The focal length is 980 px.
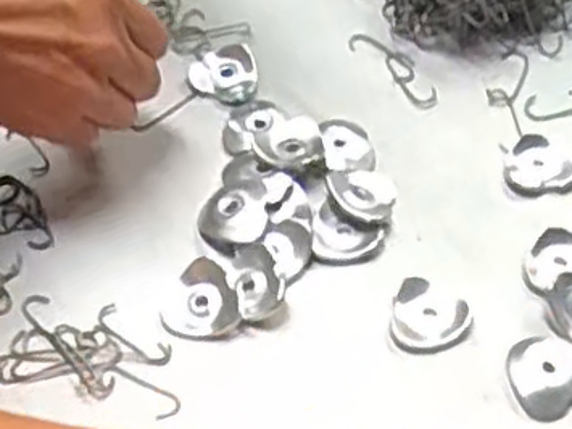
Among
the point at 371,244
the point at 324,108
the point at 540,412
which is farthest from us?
the point at 324,108

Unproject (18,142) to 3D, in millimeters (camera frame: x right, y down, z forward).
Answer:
(-134, -36, 494)

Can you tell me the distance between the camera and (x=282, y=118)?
498 mm

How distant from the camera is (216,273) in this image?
0.438 metres

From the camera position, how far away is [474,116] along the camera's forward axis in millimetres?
510

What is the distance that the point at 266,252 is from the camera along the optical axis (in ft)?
1.452

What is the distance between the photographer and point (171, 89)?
1.685 ft

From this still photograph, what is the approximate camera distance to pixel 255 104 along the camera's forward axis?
0.509 metres

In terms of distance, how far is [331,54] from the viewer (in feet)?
1.768

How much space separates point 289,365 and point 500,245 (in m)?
0.115

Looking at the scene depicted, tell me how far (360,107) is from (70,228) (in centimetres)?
16.2

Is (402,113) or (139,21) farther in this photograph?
(402,113)

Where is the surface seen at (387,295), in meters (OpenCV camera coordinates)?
(0.045, 0.036, 0.433)

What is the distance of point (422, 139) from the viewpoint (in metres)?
0.503

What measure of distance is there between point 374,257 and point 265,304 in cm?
5.8

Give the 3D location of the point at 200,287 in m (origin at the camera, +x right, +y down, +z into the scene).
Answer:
(-0.038, 0.032, 0.433)

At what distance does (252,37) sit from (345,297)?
17.5 centimetres

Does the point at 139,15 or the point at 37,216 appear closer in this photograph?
the point at 139,15

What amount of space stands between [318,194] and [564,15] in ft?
0.638

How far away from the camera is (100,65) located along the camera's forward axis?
0.411 metres

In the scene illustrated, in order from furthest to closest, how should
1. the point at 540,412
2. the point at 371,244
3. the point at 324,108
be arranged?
the point at 324,108, the point at 371,244, the point at 540,412

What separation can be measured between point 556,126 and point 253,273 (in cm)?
18.1
